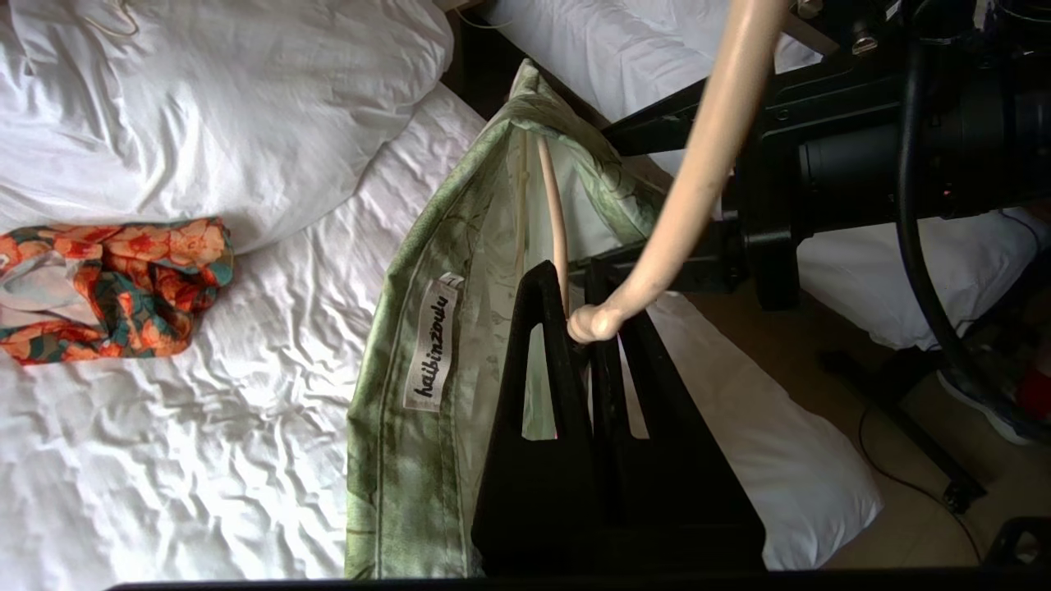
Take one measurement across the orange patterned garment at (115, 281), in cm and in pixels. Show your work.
Real span: about 22.4 cm
Opposite edges: (113, 225), (119, 357)
Span in the image = sqrt((119 - 113)^2 + (357 - 225)^2) = 132 px
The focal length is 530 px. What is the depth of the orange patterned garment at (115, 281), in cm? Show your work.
Distance from the camera = focal length * real span / span in the image = 530 * 22.4 / 132 = 89.9 cm
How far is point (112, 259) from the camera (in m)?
0.862
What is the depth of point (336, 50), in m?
1.014
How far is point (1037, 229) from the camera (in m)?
1.090
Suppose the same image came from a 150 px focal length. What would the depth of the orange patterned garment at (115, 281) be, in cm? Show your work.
Distance from the camera = focal length * real span / span in the image = 150 * 22.4 / 132 = 25.5 cm
